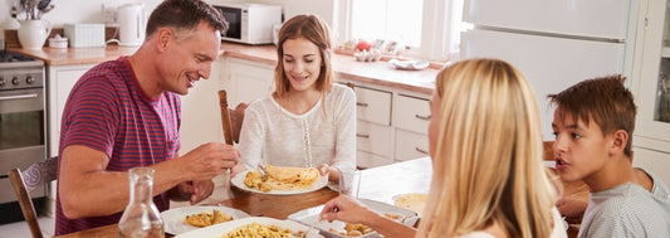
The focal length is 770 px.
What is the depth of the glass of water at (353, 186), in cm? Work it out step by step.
Endpoints: (357, 169), (357, 198)
True size ≈ 7.0 cm
Size in pixels = 198 − 169 = 29 px
Depth = focal length × true size / size in pixels = 770 × 7.0 / 29 = 185.9 cm
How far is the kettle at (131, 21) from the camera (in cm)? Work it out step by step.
Endpoints: (130, 2), (132, 46)
True size ≈ 26.3 cm
Size in pixels = √((132 − 130)² + (46 − 2)²) = 44 px
Depth = focal length × true size / size in pixels = 770 × 26.3 / 44 = 460.2 cm
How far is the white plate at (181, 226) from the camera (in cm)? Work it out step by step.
Endpoints: (165, 232), (246, 213)
True size ≈ 19.9 cm
Size in pixels = √((246 − 165)² + (232 − 213)²) = 83 px
Depth = focal length × true size / size in pixels = 770 × 19.9 / 83 = 184.6 cm
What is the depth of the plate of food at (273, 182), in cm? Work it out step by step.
Endpoints: (230, 179), (327, 179)
True size ≈ 26.6 cm
Size in pixels = 327 − 230 = 97 px
Depth = focal length × true size / size in pixels = 770 × 26.6 / 97 = 211.2 cm
